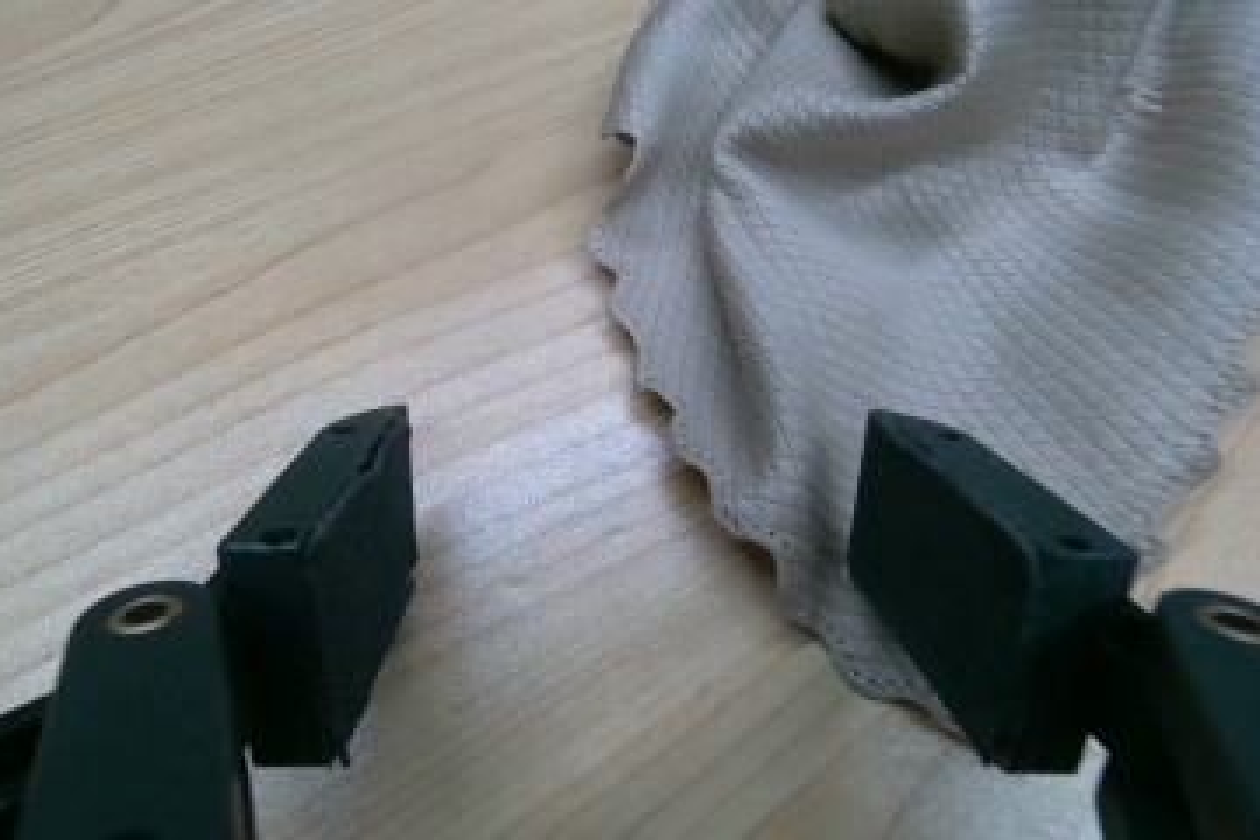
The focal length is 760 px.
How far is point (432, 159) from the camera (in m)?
0.148
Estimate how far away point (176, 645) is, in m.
0.061
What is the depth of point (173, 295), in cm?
13.1
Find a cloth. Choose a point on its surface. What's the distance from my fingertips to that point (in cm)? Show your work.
Where the fingertips would meet: pixel (625, 471), depth ≈ 11.4 cm
Cloth: pixel (957, 225), depth ≈ 12.5 cm
Forward = object depth − fingertip depth = 12.5 − 11.4 = 1.1 cm
Right of the fingertips ≈ 5.6 cm
Down from the fingertips ≈ -4.0 cm
Straight-line distance = √(forward² + right² + down²) = √(1.1² + 5.6² + (-4.0)²) = 7.0 cm
